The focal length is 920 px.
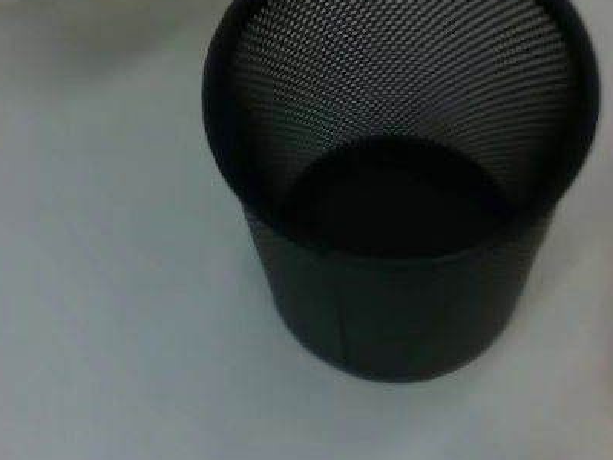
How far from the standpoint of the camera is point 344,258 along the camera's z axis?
0.609ft

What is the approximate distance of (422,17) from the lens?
239 mm

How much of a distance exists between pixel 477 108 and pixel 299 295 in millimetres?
80

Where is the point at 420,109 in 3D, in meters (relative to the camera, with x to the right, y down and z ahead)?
(0.034, -0.036, 0.281)

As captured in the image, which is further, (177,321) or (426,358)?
(177,321)

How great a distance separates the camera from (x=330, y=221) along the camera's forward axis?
0.296 metres

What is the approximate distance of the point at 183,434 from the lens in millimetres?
275

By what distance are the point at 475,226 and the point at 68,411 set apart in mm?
138

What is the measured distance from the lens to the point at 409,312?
0.697 ft

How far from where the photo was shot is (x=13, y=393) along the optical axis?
285 millimetres

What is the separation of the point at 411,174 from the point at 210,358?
0.285ft

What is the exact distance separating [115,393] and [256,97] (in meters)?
0.107

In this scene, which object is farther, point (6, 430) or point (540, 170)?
point (6, 430)

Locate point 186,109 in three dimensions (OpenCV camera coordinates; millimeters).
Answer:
(-41, -41, 321)

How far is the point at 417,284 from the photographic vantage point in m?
0.195

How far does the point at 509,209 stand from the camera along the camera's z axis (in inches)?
11.42

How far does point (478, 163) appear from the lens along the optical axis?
0.292 m

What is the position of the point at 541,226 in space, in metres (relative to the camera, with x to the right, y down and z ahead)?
(0.051, -0.001, 0.199)

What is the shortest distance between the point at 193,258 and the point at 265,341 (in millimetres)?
37

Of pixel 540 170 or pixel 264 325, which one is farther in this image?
pixel 264 325

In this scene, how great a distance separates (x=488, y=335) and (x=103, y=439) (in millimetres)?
118
